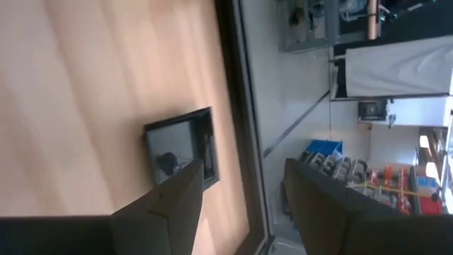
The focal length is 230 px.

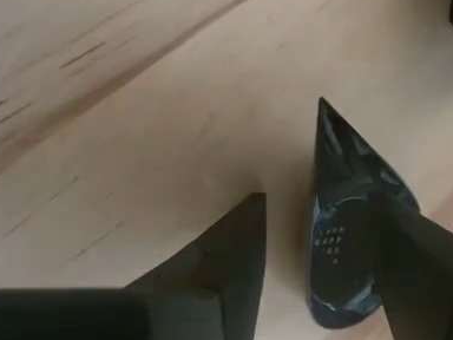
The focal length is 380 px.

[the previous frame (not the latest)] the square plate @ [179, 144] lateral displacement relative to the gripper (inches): left: 1.7
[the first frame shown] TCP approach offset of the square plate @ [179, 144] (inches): 2.2
